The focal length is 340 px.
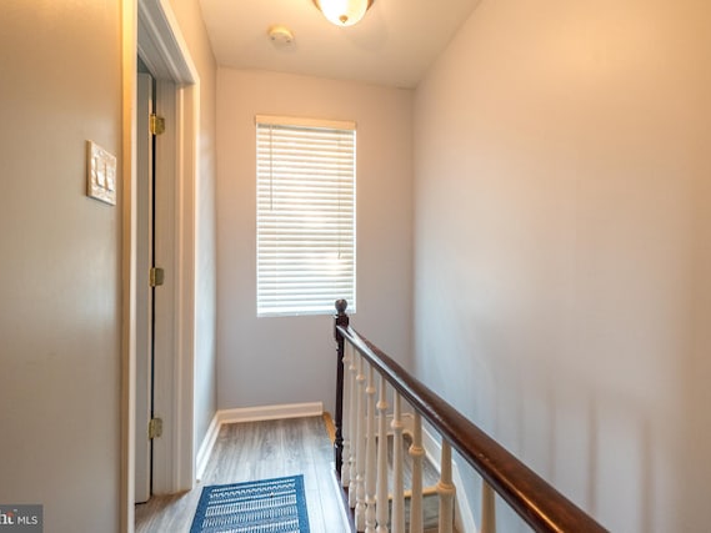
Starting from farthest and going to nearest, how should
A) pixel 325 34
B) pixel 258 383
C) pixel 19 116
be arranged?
pixel 258 383 → pixel 325 34 → pixel 19 116

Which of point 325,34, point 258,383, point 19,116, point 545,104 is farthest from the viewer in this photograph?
point 258,383

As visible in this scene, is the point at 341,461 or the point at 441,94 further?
the point at 441,94

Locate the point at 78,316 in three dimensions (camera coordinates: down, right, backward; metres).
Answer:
(0.12, -0.64, -0.78)

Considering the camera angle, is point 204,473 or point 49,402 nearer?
point 49,402

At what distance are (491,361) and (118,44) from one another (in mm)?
1977

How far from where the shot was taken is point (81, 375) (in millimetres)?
805

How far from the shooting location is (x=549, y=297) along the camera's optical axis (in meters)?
1.44

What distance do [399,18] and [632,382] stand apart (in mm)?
2165

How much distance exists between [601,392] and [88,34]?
1845 millimetres

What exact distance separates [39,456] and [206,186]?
5.75 feet

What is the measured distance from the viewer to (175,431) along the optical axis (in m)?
1.74

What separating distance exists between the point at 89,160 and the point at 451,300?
6.45 ft

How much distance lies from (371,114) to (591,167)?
6.25 ft

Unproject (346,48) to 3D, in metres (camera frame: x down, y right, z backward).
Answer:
(-1.48, -0.06, -2.30)

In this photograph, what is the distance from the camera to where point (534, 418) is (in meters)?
1.50

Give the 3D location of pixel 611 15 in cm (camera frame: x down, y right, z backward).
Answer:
(-86, 87, -116)

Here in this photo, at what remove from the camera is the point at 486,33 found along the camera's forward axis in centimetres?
186

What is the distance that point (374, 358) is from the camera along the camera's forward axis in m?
1.19

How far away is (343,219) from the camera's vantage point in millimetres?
2766

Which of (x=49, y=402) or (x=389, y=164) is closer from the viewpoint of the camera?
(x=49, y=402)

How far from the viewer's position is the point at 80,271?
79 centimetres

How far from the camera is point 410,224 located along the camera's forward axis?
285cm
